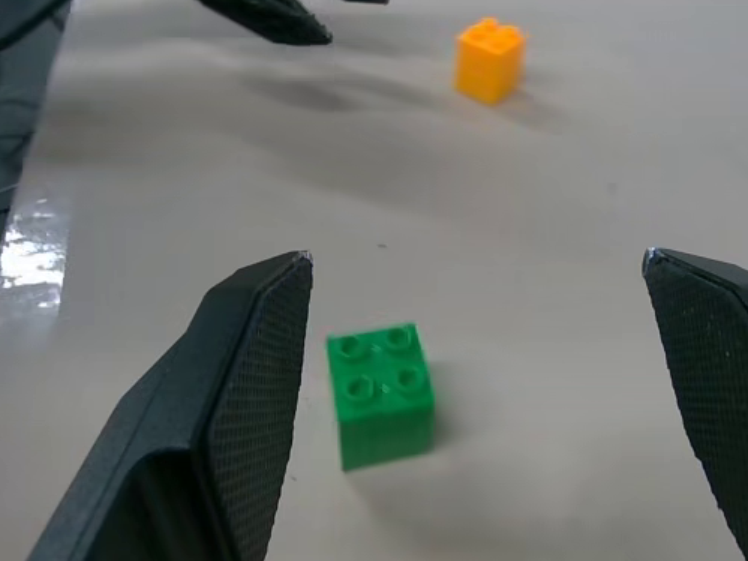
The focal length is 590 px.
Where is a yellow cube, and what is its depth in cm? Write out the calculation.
Position in the image: (487, 47)
Edge pixels: (485, 102), (493, 18)
Size in the image = √((493 − 485)² + (102 − 18)²) = 84 px
True size ≈ 5.3 cm
Depth = focal length × true size ÷ size in the image = 590 × 5.3 ÷ 84 = 37.2 cm
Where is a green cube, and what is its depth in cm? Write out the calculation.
Position in the image: (378, 366)
Edge pixels: (371, 332), (392, 458)
Size in the image = √((392 − 371)² + (458 − 332)²) = 128 px
True size ≈ 4.2 cm
Depth = focal length × true size ÷ size in the image = 590 × 4.2 ÷ 128 = 19.4 cm
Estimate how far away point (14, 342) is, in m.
0.230
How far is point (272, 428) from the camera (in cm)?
7.8
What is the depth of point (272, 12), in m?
0.315
